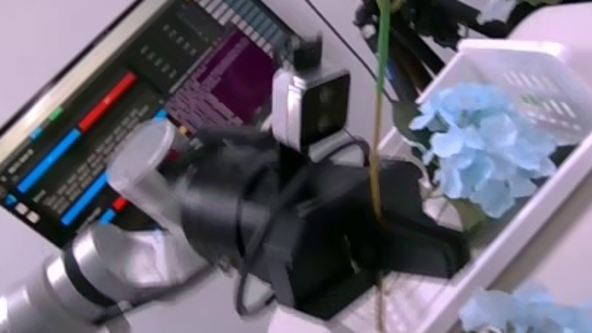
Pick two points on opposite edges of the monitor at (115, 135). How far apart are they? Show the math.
Physical size: about 111.3 cm
Edge pixels: (24, 222), (259, 1)
Size in the image = sqrt((259 - 24)^2 + (222 - 1)^2) = 323 px
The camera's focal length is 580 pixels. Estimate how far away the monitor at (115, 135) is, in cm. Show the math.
Depth = focal length * physical size / size in the image = 580 * 111.3 / 323 = 199.9 cm
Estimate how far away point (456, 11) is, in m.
1.050
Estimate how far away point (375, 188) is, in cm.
31.6
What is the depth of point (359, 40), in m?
2.372
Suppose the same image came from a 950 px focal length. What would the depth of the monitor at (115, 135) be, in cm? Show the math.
Depth = focal length * physical size / size in the image = 950 * 111.3 / 323 = 327.4 cm
